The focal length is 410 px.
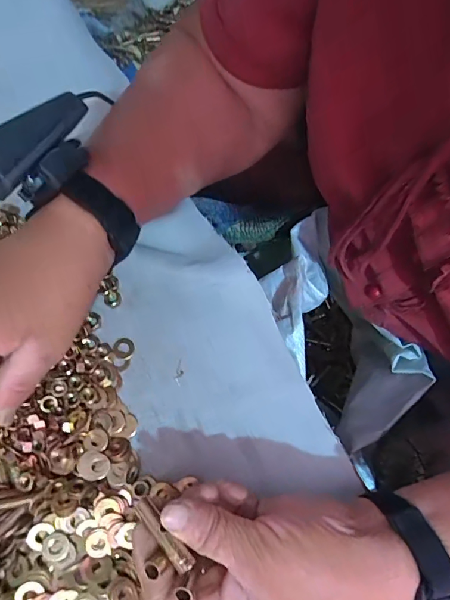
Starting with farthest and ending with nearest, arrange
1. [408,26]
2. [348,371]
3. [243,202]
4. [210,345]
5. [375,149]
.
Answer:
[348,371] > [243,202] > [210,345] > [375,149] > [408,26]

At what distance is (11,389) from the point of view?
23.6cm

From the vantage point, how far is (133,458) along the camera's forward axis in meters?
0.28

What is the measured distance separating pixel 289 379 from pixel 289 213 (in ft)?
0.77

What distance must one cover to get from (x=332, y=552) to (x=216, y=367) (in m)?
0.15

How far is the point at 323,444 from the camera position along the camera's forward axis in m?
0.29

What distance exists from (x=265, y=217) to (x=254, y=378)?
0.743 ft

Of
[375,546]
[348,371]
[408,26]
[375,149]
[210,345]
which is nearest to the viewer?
[375,546]

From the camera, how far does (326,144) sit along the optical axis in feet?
0.99

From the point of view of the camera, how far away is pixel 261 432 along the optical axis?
28.9 cm

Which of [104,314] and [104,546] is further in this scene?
[104,314]

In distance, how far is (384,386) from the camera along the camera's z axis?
439 mm

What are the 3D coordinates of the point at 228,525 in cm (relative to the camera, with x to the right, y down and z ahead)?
(0.2, 11.6, 20.0)

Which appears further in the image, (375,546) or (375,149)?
(375,149)

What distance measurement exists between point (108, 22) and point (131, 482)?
1.17 meters

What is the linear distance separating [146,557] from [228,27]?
323 millimetres

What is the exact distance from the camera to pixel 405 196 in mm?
271

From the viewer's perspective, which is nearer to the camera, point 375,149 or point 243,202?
point 375,149

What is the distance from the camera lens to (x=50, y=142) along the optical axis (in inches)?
9.39

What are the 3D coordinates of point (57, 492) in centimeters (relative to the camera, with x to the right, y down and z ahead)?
(-11.1, 12.8, 25.9)

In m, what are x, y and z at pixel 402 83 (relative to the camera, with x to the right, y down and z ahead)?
(0.097, -0.117, 0.243)

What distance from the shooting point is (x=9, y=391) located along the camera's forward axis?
237 millimetres

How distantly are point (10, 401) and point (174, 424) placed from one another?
0.11 metres
